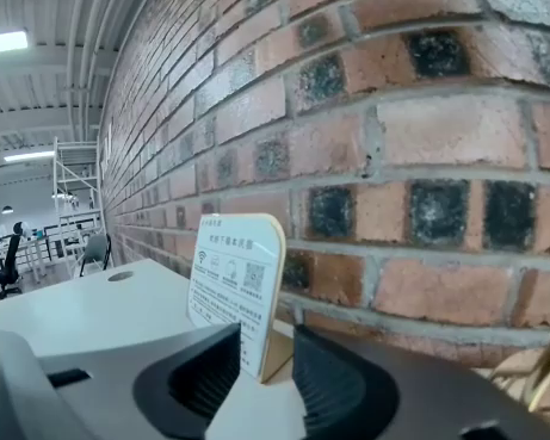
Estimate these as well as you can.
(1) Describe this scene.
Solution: A robot gripper with black ribbed fingers is reaching toward a small upright sign on a white table beside a brick wall. The sign has Chinese text, a Wi-Fi symbol and a QR code. In the background are chairs, a metal scaffold and a high ceiling with bright lights.
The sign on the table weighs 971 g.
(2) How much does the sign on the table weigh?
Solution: 971 g
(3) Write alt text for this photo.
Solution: A gripper's black fingers on either side of a small white sign on a table next to a brick wall.
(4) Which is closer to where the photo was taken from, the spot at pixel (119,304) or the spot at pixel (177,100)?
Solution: the spot at pixel (119,304)
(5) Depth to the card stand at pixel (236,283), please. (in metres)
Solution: roughly 0.135 m
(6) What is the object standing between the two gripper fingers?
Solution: A small sign with a QR code
